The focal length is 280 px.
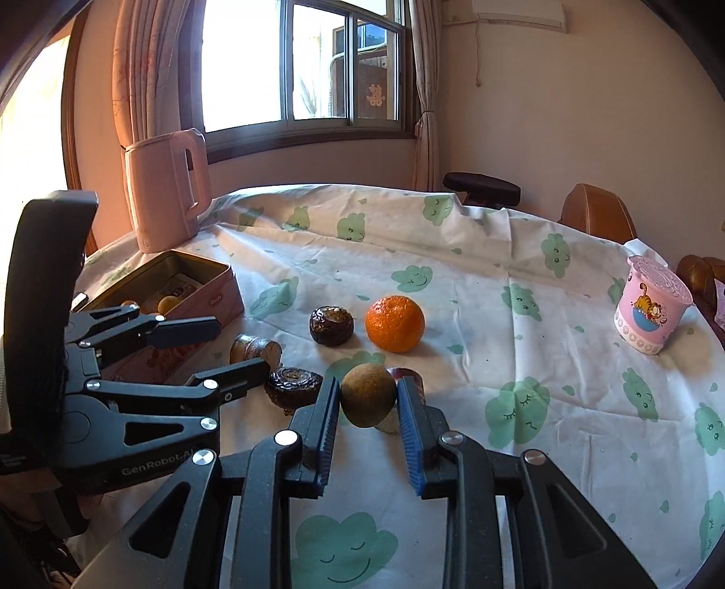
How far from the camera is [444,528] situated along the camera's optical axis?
0.356ft

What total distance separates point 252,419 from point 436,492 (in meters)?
0.140

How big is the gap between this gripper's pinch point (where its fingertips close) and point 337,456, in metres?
0.055

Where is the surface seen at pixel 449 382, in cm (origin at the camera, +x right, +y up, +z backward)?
(6.0, -5.0, -18.9)

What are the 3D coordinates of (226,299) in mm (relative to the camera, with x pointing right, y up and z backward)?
(-129, 12, -234)

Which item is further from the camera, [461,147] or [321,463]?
[461,147]

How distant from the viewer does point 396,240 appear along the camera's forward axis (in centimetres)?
36.0

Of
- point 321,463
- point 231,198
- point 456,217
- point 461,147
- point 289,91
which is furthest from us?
point 461,147

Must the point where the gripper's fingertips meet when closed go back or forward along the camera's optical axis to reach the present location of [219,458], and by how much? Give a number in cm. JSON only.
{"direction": "back", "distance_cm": 6.3}

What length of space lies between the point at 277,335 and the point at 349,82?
1.900 metres

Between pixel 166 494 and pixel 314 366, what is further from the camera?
pixel 314 366

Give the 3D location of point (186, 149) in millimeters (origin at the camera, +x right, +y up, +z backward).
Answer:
(-306, 277, -339)

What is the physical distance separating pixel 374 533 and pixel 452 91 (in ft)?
9.011

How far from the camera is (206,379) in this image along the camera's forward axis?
0.390 ft

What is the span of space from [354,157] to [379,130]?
1.095 ft

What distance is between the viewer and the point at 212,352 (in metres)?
0.211

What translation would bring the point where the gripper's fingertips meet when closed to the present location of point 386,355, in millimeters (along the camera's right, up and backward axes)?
(15, 3, -83)

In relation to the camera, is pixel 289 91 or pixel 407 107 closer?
pixel 289 91

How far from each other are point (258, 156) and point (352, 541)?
1457 millimetres

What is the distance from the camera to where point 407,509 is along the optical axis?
0.120m

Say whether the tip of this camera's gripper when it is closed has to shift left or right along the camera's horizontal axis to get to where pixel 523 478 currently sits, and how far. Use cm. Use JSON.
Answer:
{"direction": "right", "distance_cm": 4.3}

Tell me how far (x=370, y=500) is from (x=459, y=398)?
9.1 cm

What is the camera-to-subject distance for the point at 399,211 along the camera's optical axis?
1.208ft

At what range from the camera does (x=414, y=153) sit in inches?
81.08

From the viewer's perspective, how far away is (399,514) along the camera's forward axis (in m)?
0.118

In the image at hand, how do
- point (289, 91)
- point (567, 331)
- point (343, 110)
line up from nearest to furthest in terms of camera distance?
1. point (567, 331)
2. point (289, 91)
3. point (343, 110)

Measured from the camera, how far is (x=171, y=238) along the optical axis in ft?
1.326
